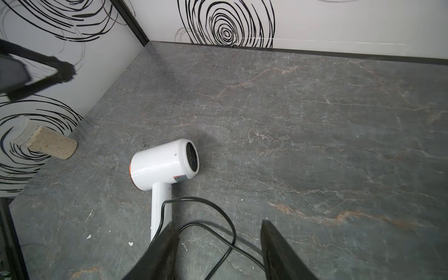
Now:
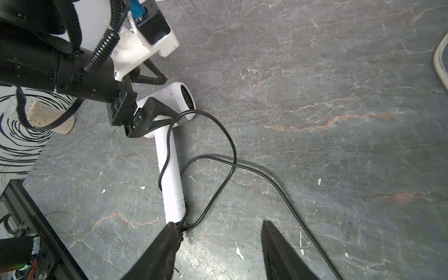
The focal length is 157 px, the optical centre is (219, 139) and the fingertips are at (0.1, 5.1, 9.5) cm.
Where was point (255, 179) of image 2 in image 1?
[253, 267]
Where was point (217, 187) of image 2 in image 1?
[210, 266]
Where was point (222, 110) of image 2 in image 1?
[226, 173]
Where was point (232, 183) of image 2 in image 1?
[228, 265]
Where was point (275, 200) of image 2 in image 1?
out of view
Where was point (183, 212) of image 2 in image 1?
out of view
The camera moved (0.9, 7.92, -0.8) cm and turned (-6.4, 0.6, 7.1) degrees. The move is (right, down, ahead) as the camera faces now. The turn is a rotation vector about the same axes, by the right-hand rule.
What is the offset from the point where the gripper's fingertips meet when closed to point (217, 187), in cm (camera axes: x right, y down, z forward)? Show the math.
In image 1: (210, 266)
Lens distortion: small, but non-square pixels can throw off triangulation
Estimated depth ≈ 27.3 cm
Right of the camera ≈ -0.4 cm
Down from the camera ≈ 7.9 cm
From the fingertips = (right, down, depth) - fingertips = (-0.4, 7.9, 27.3) - (0.1, 5.1, 9.5) = (-0.5, 2.8, 17.8) cm
If I closed now, would that point be between the fingertips? no
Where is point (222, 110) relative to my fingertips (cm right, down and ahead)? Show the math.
In image 1: (226, 173)
Lens distortion: small, but non-square pixels can throw off triangulation
Estimated depth ≈ 31.6 cm
Right of the camera ≈ 0.7 cm
Down from the camera ≈ -5.3 cm
From the fingertips = (right, down, depth) - fingertips = (0.7, -5.3, 31.6) - (0.1, 5.1, 9.5) = (0.6, -10.4, 22.1) cm
If I closed now, would that point be between the fingertips? no
